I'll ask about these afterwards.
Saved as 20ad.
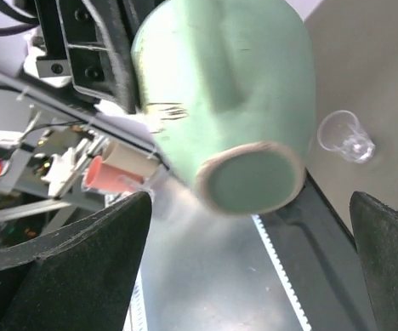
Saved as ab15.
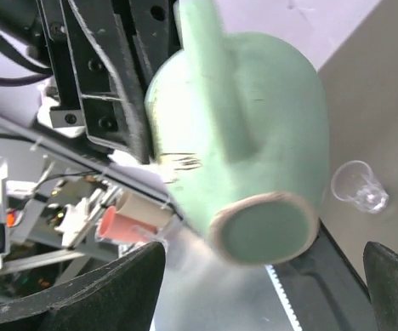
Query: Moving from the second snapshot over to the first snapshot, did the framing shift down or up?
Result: down
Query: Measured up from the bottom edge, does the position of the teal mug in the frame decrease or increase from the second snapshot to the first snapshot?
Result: increase
